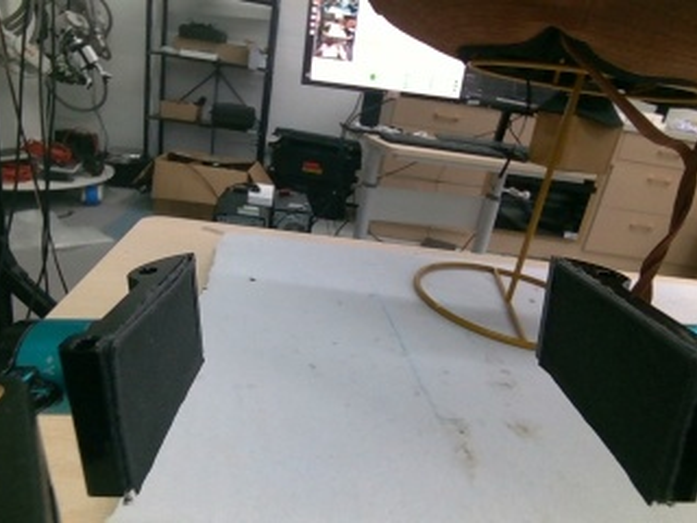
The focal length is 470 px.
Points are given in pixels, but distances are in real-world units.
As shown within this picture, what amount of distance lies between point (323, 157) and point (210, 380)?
261.2 centimetres

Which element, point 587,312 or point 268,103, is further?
point 268,103

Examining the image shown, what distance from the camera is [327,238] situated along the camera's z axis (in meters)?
0.519

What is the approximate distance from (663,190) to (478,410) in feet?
10.804

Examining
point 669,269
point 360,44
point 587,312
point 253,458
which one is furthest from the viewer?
point 669,269

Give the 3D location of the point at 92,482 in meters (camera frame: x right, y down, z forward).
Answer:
(-0.039, 0.034, 0.069)

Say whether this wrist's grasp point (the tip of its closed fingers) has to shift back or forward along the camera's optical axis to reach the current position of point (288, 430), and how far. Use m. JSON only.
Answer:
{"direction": "forward", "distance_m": 0.108}

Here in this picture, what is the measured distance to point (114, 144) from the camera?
3.094 meters

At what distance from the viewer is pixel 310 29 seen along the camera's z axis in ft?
5.531

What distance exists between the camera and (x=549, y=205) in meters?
2.956

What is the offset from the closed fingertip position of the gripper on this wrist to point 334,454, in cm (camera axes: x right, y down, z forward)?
(-1.1, 8.1, 10.0)

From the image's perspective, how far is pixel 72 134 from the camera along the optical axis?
279.1cm

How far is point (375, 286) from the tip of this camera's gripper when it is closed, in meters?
0.298

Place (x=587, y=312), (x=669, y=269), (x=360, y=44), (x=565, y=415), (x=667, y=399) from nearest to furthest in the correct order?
(x=667, y=399)
(x=587, y=312)
(x=565, y=415)
(x=360, y=44)
(x=669, y=269)

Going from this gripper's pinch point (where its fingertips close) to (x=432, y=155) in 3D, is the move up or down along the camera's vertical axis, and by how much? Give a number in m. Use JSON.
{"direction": "up", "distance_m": 0.388}

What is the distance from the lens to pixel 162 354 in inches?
3.20

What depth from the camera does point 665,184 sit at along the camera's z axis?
2943mm

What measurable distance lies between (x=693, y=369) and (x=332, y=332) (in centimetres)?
25.9

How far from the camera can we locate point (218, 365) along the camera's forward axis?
10.21 inches

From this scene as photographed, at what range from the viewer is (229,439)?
208 mm

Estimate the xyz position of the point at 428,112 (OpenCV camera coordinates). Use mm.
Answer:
(400, -761, 2426)

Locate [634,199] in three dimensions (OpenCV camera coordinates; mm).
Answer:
(1741, -379, 2960)

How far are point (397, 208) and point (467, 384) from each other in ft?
5.874

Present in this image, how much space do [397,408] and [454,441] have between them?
0.033 m

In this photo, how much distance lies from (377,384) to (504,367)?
9.8 centimetres

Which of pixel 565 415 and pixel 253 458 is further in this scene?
pixel 565 415

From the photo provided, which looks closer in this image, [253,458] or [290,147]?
[253,458]
